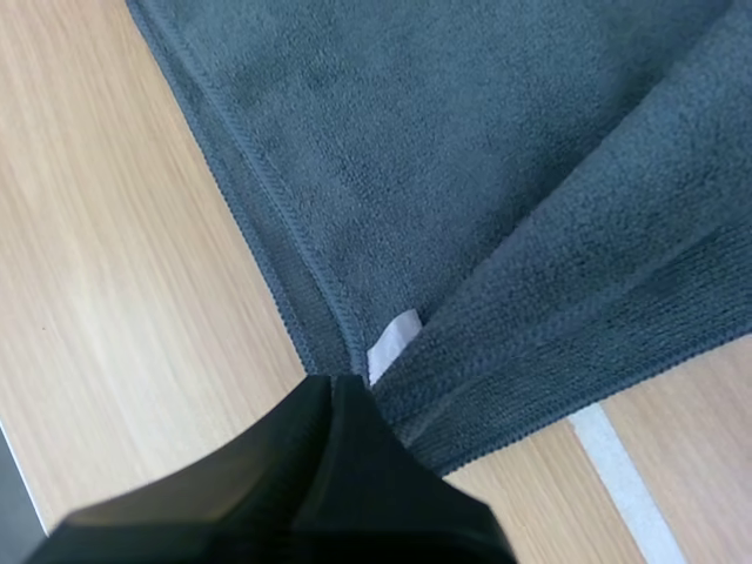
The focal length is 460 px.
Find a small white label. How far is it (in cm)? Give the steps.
Pixel: (390, 341)
Edge pixels: (367, 371), (416, 313)
Size in the image = √((416 − 367)² + (371 − 313)²) = 76 px
Real size ≈ 2.8 cm
Depth = focal length × real size ÷ size in the image = 460 × 2.8 ÷ 76 = 16.9 cm
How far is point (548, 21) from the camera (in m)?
0.16
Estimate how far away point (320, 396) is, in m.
0.10
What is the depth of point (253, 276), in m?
0.18
